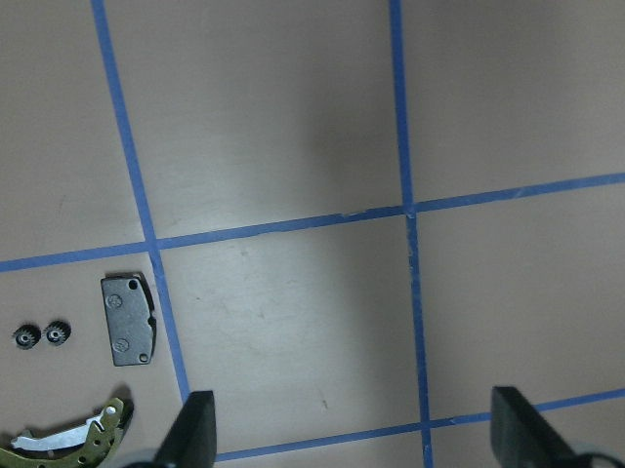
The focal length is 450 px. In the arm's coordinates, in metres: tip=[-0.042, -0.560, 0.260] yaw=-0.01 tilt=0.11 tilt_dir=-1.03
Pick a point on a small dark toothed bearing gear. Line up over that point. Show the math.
Small dark toothed bearing gear: at (57, 331)
Where the gripper would land: (312, 237)
Error right in the image ≈ -0.243 m
Error up in the image ≈ -0.081 m
Image right, in the arm's axes = (cos(yaw), sin(yaw)) = (cos(-0.01), sin(-0.01)) = (1.000, -0.010)
Image up, in the arm's axes = (-sin(yaw), cos(yaw)) = (0.010, 1.000)
Move = error right × image right + error up × image up = -0.243 × (1.000, -0.010) + (-0.081) × (0.010, 1.000) = (-0.244, -0.079) m
Goal = tip + move = (-0.042, -0.560) + (-0.244, -0.079) = (-0.286, -0.639) m
Length of the move = √((-0.244)² + (-0.079)²) = 0.256 m
Lined up before moving (within 0.02 m)? 0.256 ≥ 0.02, so no
